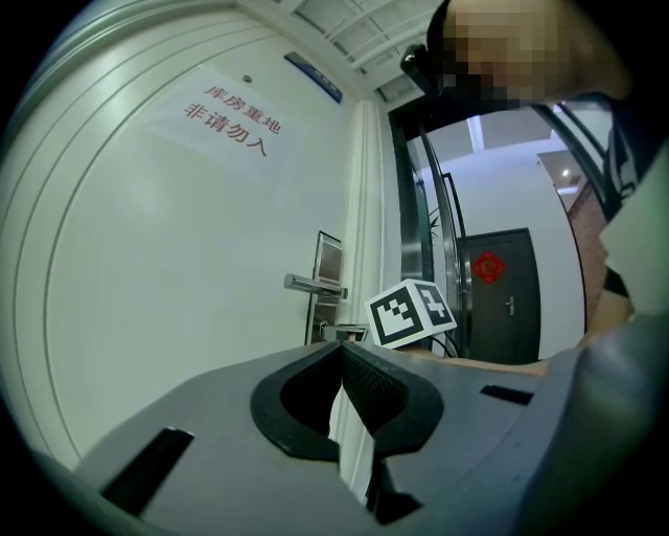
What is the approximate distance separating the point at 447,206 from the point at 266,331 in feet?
2.444

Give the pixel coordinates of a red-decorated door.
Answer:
(500, 293)

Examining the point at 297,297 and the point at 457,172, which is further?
the point at 457,172

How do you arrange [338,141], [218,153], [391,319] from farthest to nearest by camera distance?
1. [338,141]
2. [218,153]
3. [391,319]

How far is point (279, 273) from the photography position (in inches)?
10.39

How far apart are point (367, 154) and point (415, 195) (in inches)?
11.83

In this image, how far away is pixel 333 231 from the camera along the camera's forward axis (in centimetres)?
36.9

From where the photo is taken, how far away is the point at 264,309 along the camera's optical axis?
0.238 metres

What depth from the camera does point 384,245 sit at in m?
0.432

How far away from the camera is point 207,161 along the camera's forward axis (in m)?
0.180

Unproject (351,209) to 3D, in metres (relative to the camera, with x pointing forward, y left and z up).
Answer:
(0.413, -0.042, 0.154)

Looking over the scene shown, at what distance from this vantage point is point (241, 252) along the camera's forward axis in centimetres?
22.1

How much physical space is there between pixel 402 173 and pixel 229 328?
0.909 meters

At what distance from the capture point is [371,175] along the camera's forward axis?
0.459 meters

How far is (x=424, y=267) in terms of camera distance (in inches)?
22.42

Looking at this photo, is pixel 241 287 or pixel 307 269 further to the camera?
pixel 307 269

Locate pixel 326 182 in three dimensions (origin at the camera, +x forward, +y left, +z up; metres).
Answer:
(0.367, 0.024, 0.210)

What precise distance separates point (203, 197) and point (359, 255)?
0.329 m
